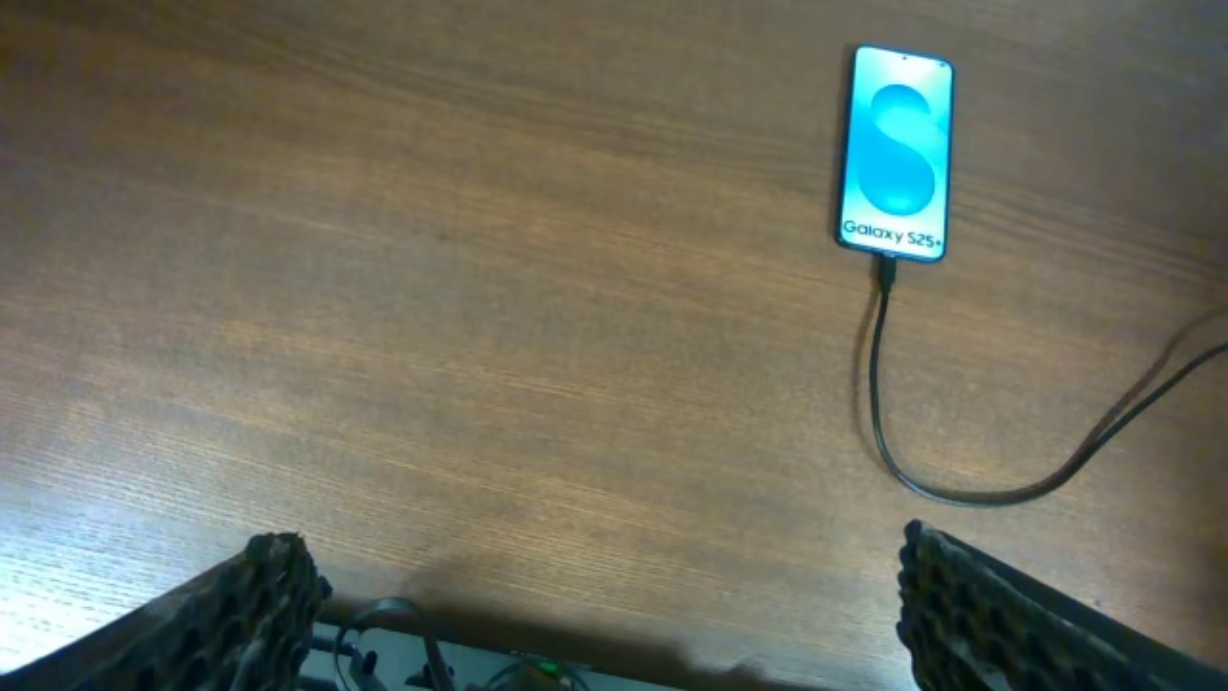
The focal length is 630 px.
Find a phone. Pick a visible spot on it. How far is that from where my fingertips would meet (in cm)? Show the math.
Where the fingertips would meet: pixel (609, 567), depth ≈ 9.5 cm
Phone: pixel (902, 95), depth ≈ 44.0 cm
Ahead = object depth − fingertip depth = 44.0 − 9.5 = 34.5 cm
Right of the fingertips ≈ 20.5 cm
Down from the fingertips ≈ -21.3 cm
Total distance = √(ahead² + right² + down²) = √(34.5² + 20.5² + (-21.3)²) = 45.4 cm
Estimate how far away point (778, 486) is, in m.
0.38
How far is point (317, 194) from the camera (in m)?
0.39
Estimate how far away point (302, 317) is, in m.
0.38
